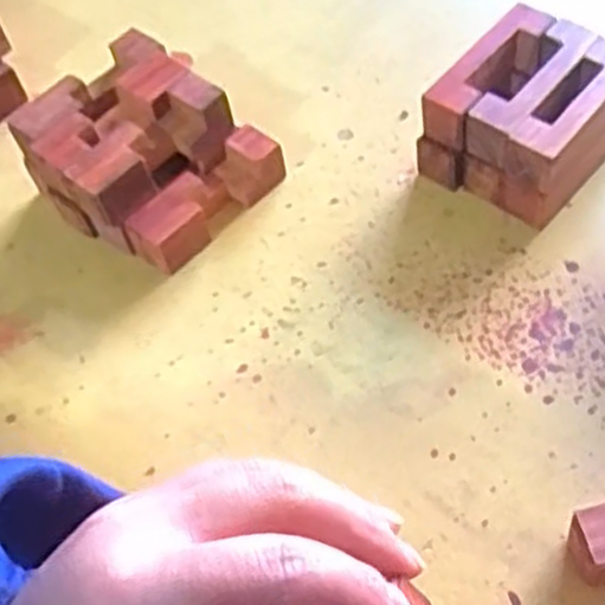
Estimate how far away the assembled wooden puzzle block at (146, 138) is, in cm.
39.4
